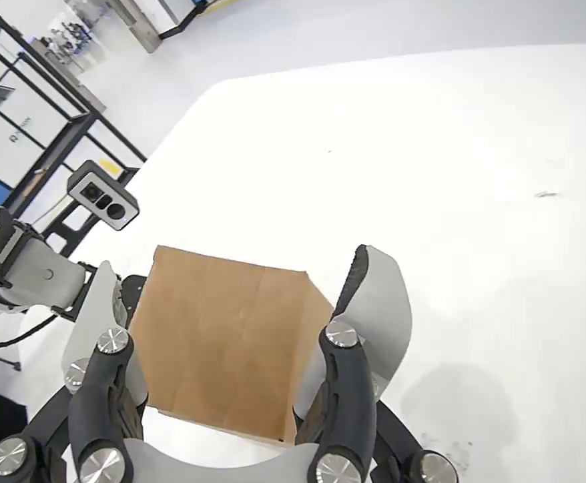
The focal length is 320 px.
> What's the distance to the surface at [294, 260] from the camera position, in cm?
The surface at [294, 260] sits about 28.2 centimeters away.
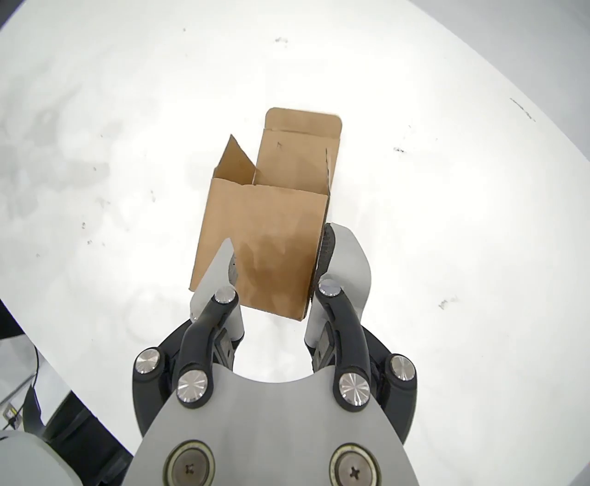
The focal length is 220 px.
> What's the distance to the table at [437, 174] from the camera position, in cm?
The table at [437, 174] sits about 21.6 centimeters away.
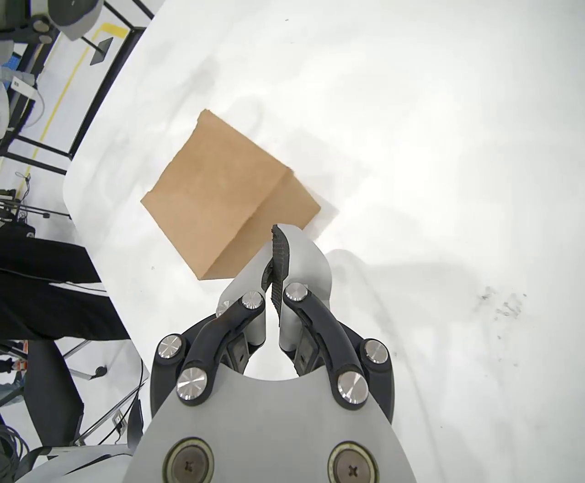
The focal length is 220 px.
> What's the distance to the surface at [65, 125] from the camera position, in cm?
The surface at [65, 125] sits about 174.6 centimeters away.
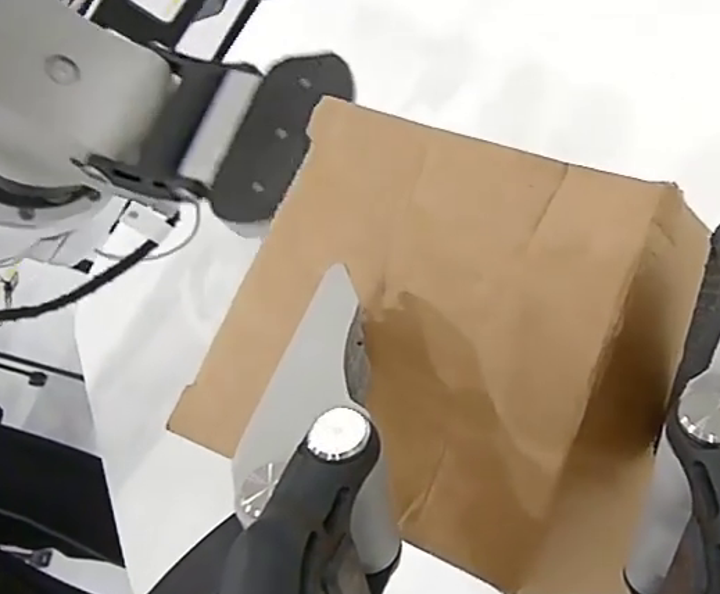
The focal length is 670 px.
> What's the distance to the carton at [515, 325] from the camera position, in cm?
The carton at [515, 325] sits about 10.7 centimeters away.
